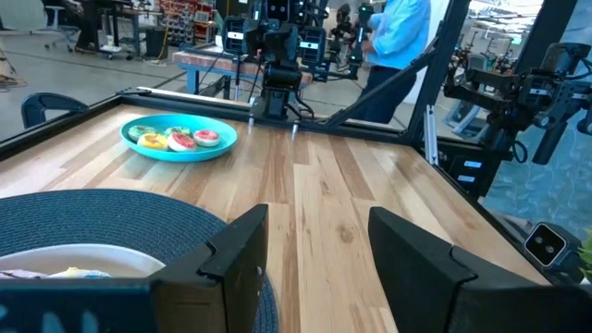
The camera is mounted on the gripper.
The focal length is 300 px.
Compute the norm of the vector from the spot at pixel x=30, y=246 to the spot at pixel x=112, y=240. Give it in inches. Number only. 2.7
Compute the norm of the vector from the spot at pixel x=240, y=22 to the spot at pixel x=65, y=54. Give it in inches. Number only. 213.8
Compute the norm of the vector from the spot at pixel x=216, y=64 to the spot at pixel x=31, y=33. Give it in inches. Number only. 222.8
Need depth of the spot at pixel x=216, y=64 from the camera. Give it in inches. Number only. 67.3
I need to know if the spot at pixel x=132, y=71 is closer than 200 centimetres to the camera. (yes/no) No
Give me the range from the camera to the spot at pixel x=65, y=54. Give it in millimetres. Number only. 4498
